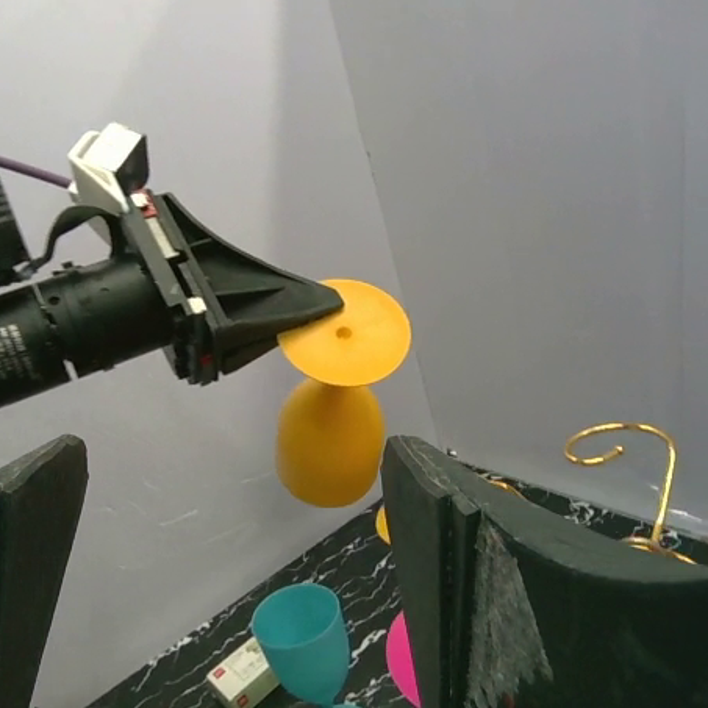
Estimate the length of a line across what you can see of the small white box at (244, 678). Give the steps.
Actual size ≈ 6.1 cm
Edges: (227, 657), (261, 699)
Size in pixels = √((261 - 227)² + (699 - 657)²) = 54 px
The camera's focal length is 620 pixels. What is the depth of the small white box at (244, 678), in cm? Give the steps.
Distance = focal length × actual size / size in pixels = 620 × 6.1 / 54 = 70.0 cm
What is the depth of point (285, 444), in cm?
40.0
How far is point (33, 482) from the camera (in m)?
0.112
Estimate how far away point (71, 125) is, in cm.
70.2
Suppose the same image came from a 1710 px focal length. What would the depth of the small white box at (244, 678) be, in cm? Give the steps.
Distance = focal length × actual size / size in pixels = 1710 × 6.1 / 54 = 193.2 cm
